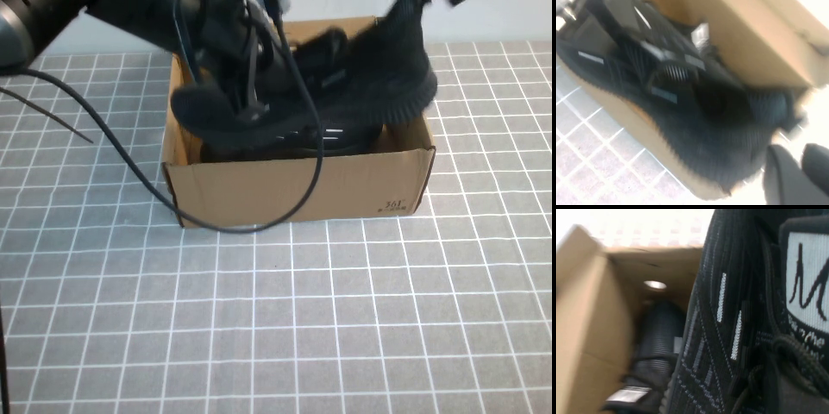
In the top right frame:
What's the length of the vector from the point at (742, 66) to the point at (580, 85)? In cm, please. Number only.
Answer: 27.0
At what distance from the camera does the point at (678, 186) appear? In cm, please. Number only.
Answer: 45.6
How far back from the lens is the point at (580, 85)? In cm, please. Number only.
Answer: 46.9
